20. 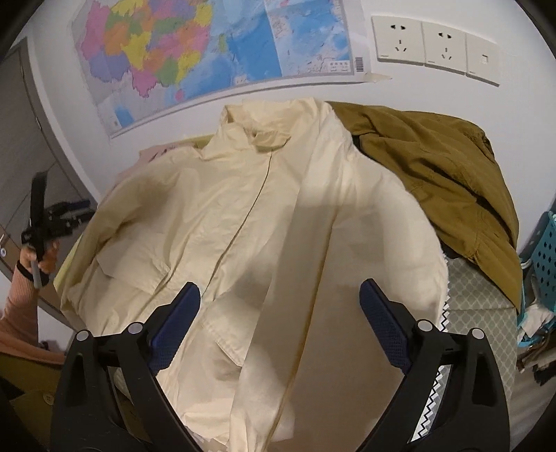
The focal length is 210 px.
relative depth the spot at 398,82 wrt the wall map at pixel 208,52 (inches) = -1.9
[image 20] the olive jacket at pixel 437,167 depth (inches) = 7.3
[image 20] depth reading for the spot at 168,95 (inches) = 16.6
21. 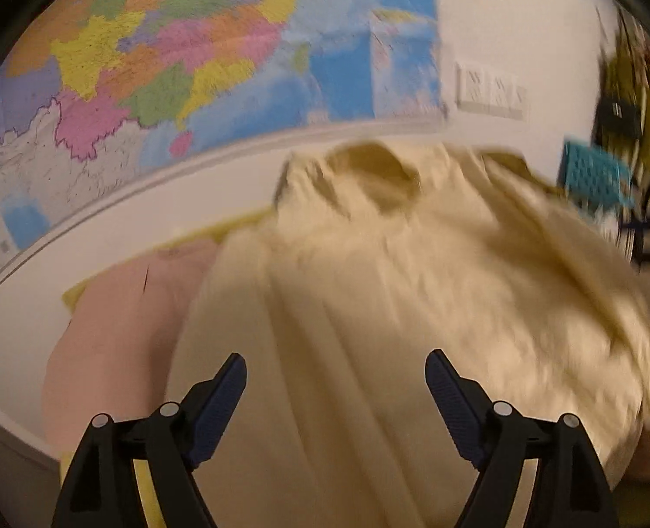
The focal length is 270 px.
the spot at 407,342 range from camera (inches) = 7.9
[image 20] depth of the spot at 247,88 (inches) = 14.8
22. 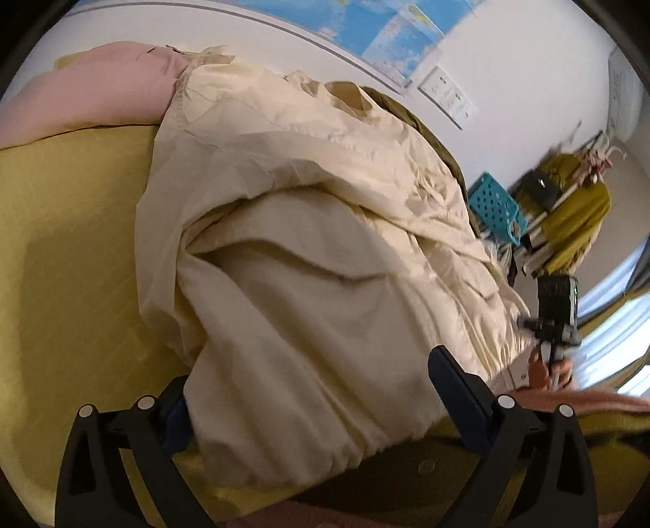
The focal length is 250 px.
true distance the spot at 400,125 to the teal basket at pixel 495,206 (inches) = 24.6
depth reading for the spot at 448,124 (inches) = 20.4
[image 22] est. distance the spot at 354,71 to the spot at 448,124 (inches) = 12.6
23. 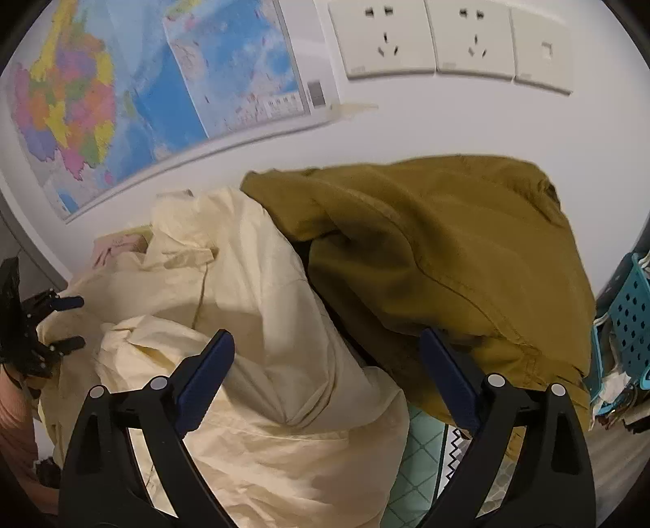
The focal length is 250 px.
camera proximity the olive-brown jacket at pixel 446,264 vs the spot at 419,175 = olive-brown jacket at pixel 446,264
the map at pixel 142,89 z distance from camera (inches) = 8.1
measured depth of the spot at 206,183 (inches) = 12.6
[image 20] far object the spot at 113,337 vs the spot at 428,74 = spot at 428,74
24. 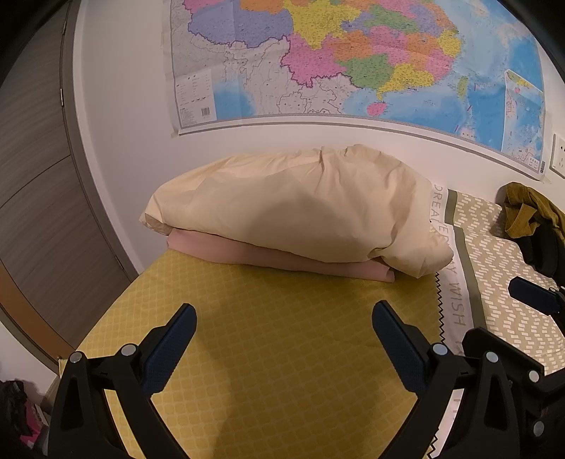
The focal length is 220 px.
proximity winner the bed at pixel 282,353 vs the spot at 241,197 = bed at pixel 282,353
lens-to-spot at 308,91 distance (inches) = 11.9
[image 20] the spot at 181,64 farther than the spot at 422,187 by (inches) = 6.0
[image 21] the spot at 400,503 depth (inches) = 4.5
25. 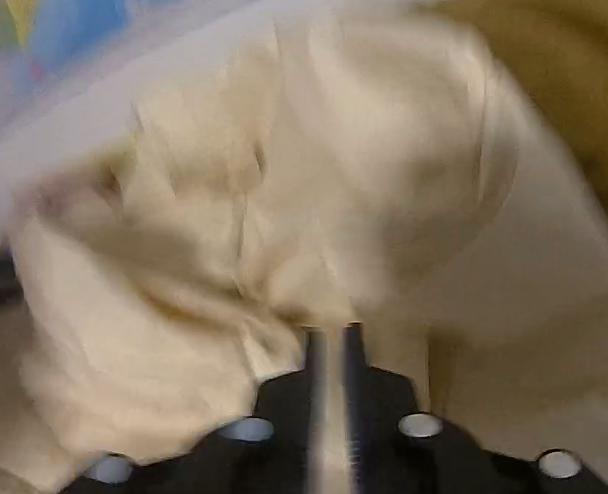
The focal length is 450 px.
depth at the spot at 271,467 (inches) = 2.9
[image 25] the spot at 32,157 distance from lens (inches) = 21.6
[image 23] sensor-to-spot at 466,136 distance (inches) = 8.4
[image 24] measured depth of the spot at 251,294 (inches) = 9.2
